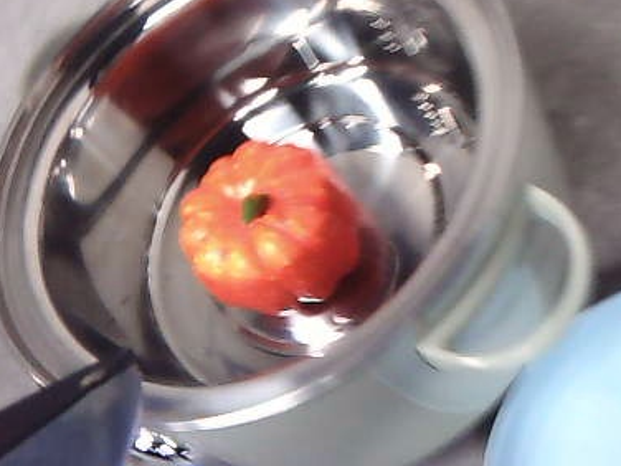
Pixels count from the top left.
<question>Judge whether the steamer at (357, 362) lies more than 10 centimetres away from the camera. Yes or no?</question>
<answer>Yes.</answer>
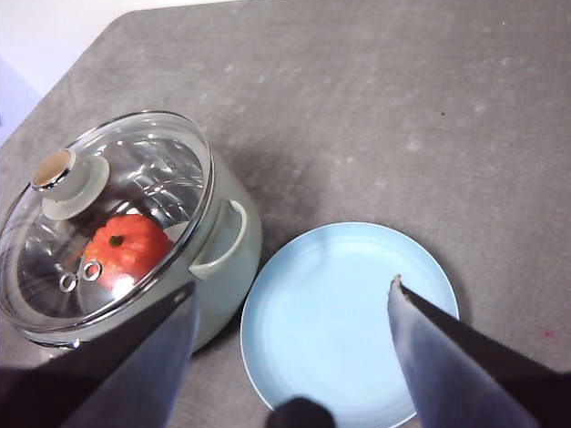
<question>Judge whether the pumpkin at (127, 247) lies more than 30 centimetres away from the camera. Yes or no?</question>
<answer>Yes.</answer>
